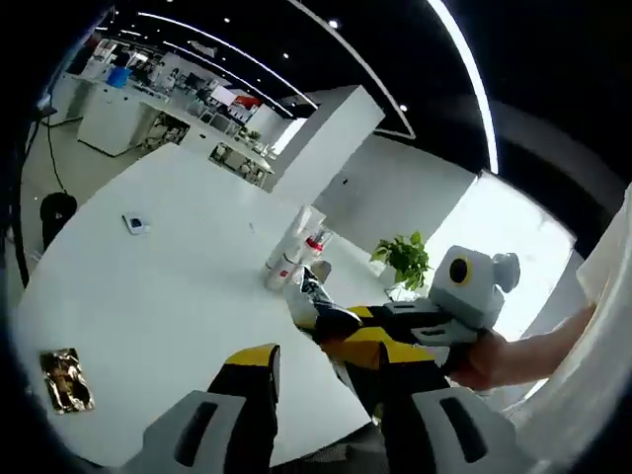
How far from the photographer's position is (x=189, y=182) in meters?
0.534

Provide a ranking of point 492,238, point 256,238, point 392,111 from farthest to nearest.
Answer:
point 392,111 > point 492,238 > point 256,238

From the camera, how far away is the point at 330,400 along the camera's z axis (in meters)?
0.266

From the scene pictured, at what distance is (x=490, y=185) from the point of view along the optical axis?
84.56 inches

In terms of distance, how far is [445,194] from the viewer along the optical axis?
2.554 metres

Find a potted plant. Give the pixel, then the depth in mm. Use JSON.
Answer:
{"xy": [404, 259], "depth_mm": 1158}

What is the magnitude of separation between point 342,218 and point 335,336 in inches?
136.12

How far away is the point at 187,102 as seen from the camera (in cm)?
273.9

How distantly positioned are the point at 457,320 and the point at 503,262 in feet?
0.219

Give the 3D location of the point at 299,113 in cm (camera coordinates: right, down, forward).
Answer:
(-71.3, -368.7, 473.3)

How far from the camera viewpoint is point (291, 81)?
11.795 feet

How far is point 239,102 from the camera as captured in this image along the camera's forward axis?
4.398 m

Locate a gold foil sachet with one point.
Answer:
(65, 379)

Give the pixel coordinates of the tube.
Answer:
[308, 299]

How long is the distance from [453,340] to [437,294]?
0.197 ft

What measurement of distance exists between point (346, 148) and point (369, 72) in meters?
1.240

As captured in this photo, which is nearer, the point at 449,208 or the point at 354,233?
the point at 449,208

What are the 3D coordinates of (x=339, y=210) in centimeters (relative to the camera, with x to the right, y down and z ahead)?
(23.0, -68.2, 362.1)

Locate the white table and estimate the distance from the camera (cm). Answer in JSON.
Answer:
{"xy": [178, 286], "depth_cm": 24.7}

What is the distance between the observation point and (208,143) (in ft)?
5.839

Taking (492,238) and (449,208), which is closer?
(492,238)
